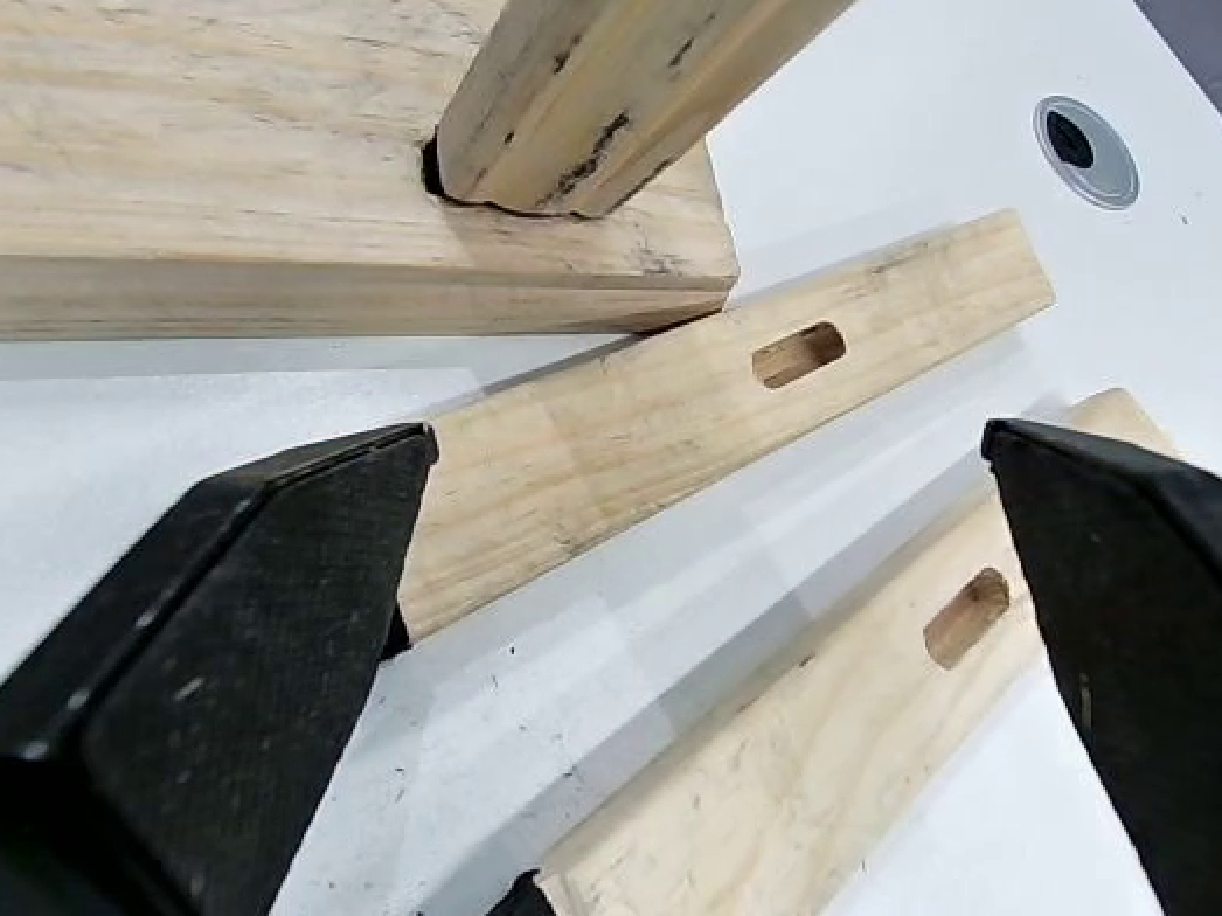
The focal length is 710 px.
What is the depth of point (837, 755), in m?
0.14
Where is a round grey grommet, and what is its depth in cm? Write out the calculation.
Position in the image: (1082, 146)
Edge pixels: (1048, 100), (1127, 207)
Apparent size = √((1127 − 1048)² + (207 − 100)²) = 133 px
Physical size ≈ 5.8 cm
Depth = focal length × physical size ÷ apparent size = 710 × 5.8 ÷ 133 = 31.0 cm
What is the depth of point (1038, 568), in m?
0.09
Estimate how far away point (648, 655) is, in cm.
15.4
